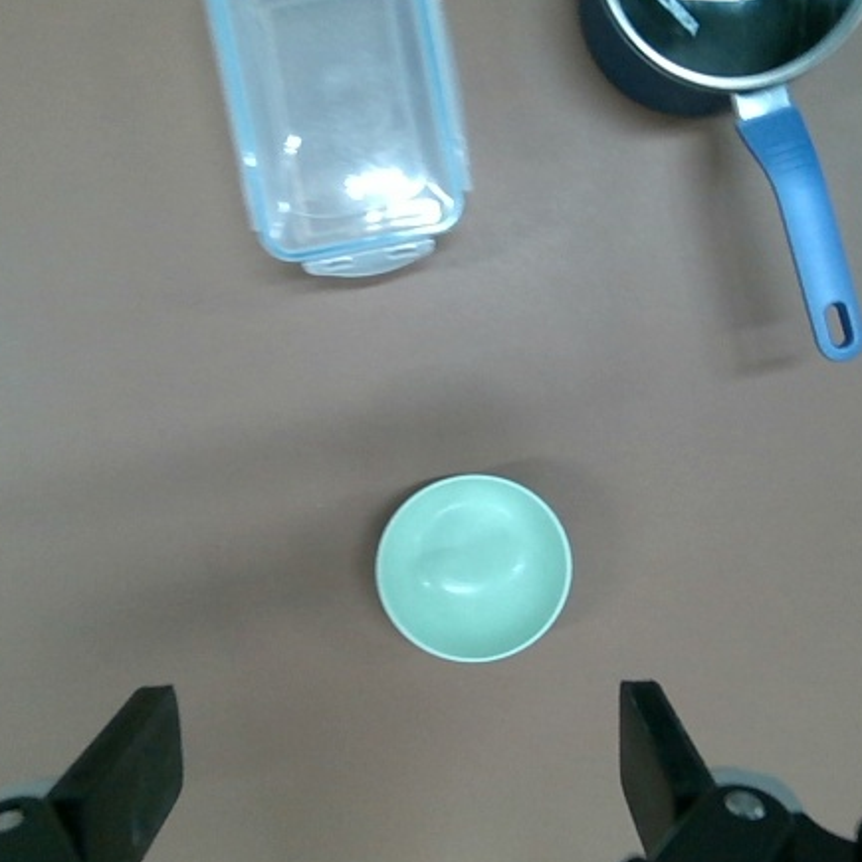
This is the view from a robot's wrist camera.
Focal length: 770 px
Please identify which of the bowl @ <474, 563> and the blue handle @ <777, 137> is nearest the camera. blue handle
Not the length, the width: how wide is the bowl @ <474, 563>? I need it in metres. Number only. 0.144
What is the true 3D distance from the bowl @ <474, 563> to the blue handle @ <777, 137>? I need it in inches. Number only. 14.1
